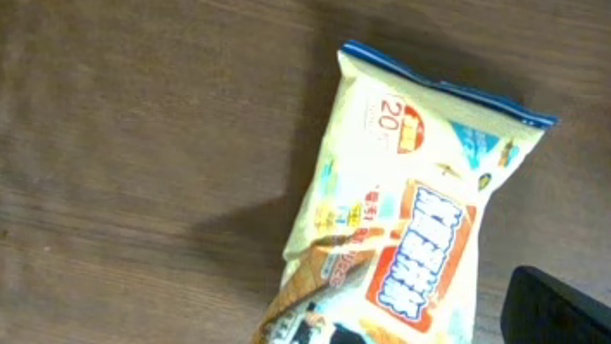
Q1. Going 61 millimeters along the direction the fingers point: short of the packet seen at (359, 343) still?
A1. yes

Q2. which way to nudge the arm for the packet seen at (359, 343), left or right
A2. right

